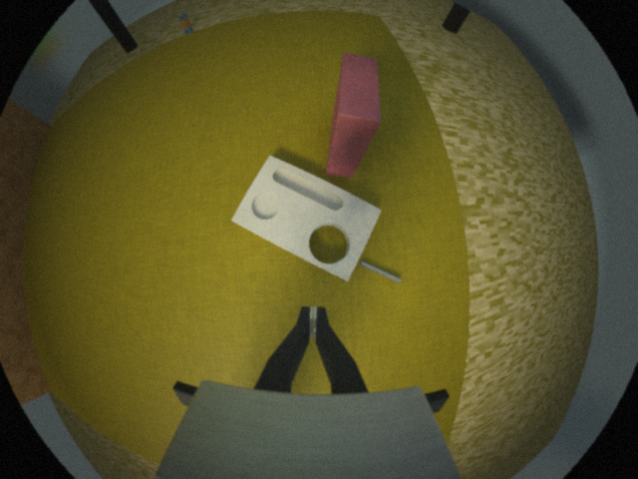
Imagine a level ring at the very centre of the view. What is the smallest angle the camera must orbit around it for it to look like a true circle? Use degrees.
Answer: 6
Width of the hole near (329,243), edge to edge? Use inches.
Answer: 2
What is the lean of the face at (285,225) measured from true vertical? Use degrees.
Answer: 90
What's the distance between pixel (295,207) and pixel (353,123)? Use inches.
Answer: 5
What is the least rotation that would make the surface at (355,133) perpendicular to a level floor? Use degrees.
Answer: 0
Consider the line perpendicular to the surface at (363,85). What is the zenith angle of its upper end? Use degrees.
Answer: 0
